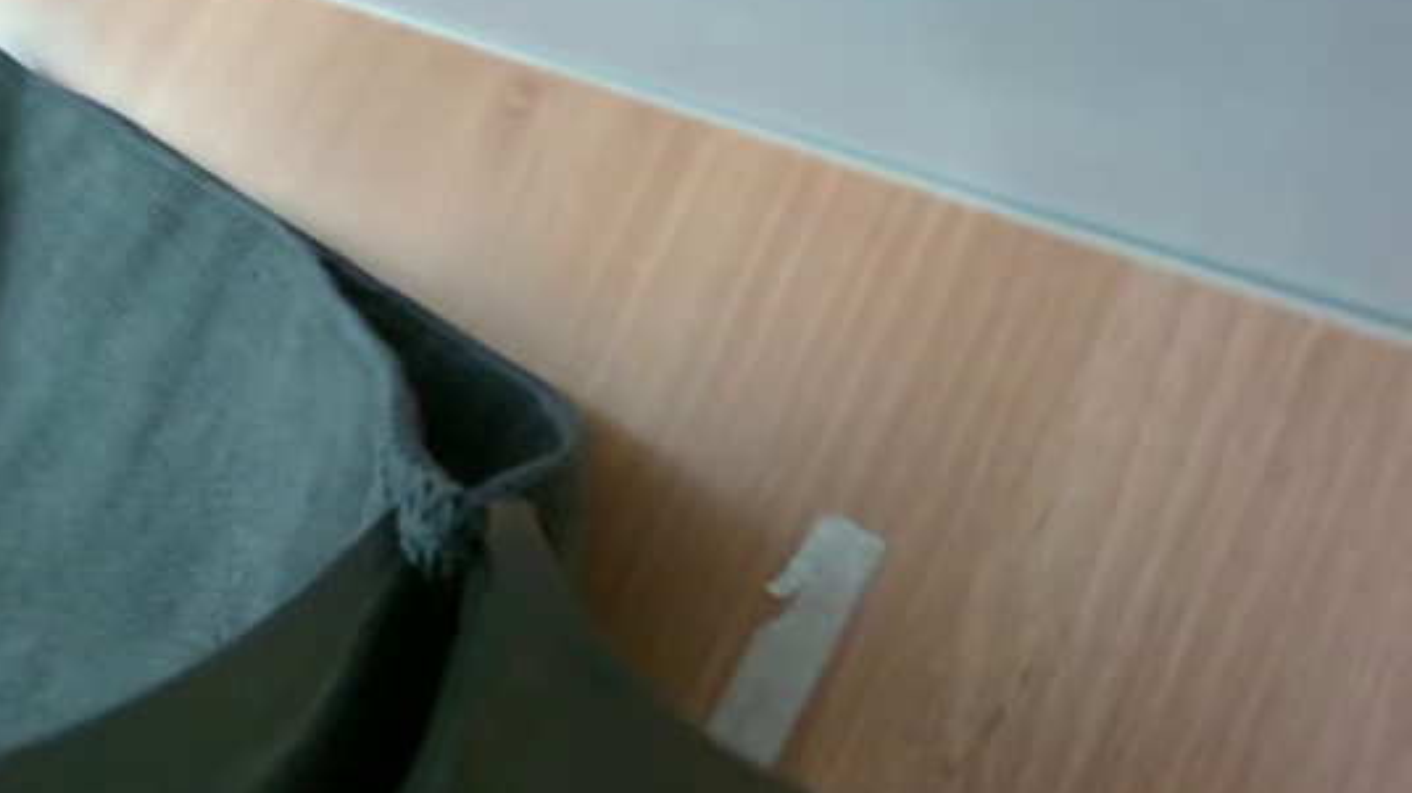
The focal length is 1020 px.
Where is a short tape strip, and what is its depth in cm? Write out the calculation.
Location: (794, 659)
Edges: (763, 622), (834, 657)
Apparent span = √((834 - 763)² + (657 - 622)²) = 79 px
True span ≈ 1.3 cm
Distance = focal length · true span / apparent span = 1020 · 1.3 / 79 = 16.8 cm
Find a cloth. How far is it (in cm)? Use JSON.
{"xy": [46, 388], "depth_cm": 27.1}
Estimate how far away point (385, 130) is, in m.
0.28
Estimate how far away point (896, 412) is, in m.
0.18
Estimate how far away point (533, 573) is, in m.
0.10
